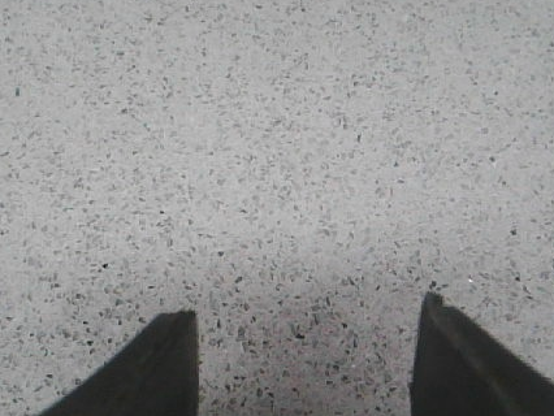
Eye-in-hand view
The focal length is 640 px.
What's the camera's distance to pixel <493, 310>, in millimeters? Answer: It's roughly 248mm from the lens.
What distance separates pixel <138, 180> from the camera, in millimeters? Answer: I'd estimate 273mm.
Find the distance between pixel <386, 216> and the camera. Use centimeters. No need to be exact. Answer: It's 26cm away.
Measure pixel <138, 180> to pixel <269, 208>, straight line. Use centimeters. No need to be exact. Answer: Just about 6cm.
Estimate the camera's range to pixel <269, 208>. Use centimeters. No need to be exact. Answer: I'd say 27cm.
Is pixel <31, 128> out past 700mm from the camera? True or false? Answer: False.
